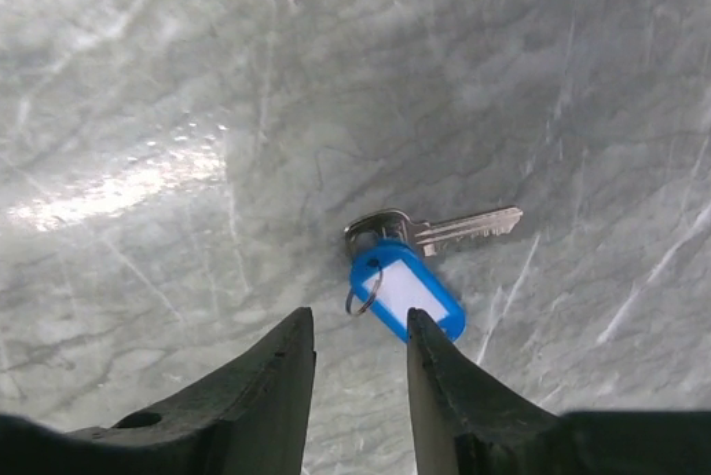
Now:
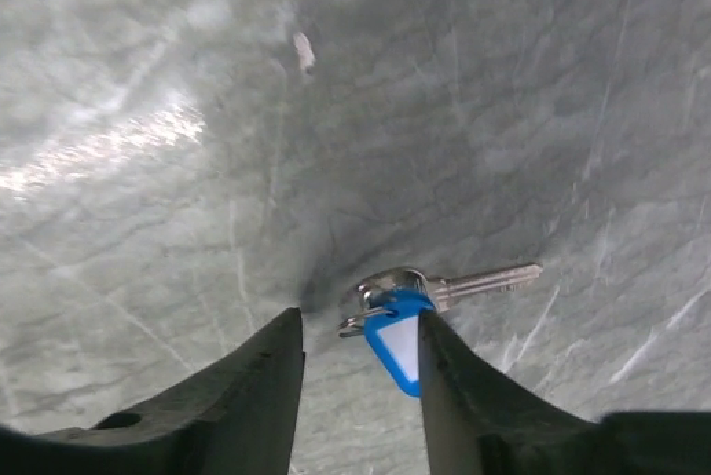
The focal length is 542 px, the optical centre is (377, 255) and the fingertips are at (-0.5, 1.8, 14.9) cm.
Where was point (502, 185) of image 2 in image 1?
[479, 122]
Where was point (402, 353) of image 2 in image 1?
[388, 301]
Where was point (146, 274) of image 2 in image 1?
[140, 211]
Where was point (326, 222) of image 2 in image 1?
[313, 158]
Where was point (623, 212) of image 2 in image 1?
[596, 154]
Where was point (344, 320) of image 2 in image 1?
[332, 265]
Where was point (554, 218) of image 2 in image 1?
[530, 158]
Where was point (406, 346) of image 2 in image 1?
[391, 295]
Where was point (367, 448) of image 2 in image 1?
[357, 415]
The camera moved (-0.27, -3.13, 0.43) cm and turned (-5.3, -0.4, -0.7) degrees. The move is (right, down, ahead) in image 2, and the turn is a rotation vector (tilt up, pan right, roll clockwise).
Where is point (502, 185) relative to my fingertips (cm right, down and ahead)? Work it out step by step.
Match in image 1: (479, 122)
Lens distortion: small
With the camera's turn undone = (479, 122) rotated by (5.3, 0.4, 0.7) degrees = (488, 69)
Disparity in y = 69 - 185 = -116 px
Pixels from centre = 69 - 255 = -186 px
Depth = (focal length · move down - pixels from centre · move ahead) / disparity = (542 · (-3.13) - (-186) · 0.43) / (-116) = (-1696.46 - (-79.98)) / (-116) = -1616.48 / (-116) = 13.9 cm
Right of the camera = (x - centre x) · depth / focal length = (502 - 377) · 13.9 / 542 = 3.2 cm
Down from the camera = (y - centre y) · depth / focal length = (185 - 255) · 13.9 / 542 = -1.8 cm
From the fingertips = (right, down, depth) - fingertips = (3.2, -1.8, 13.9) - (-0.5, 1.8, 14.9) = (3.7, -3.6, -1.0) cm
Between the fingers? no
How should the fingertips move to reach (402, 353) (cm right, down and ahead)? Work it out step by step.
Match in image 1: (388, 301)
Lens distortion: small
With the camera's turn undone = (388, 301) rotated by (5.3, 0.4, 0.7) degrees = (391, 251)
Disparity in y = 251 - 353 = -102 px
Pixels from centre = 251 - 255 = -4 px
Depth = (focal length · move down - pixels from centre · move ahead) / disparity = (542 · (-3.13) - (-4) · 0.43) / (-102) = (-1696.46 - (-1.72)) / (-102) = -1694.74 / (-102) = 16.6 cm
Right of the camera = (x - centre x) · depth / focal length = (402 - 377) · 16.6 / 542 = 0.8 cm
Down from the camera = (y - centre y) · depth / focal length = (353 - 255) · 16.6 / 542 = 3.0 cm
From the fingertips = (right, down, depth) - fingertips = (0.8, 3.0, 16.6) - (-0.5, 1.8, 14.9) = (1.3, 1.2, 1.7) cm
Between the fingers? no
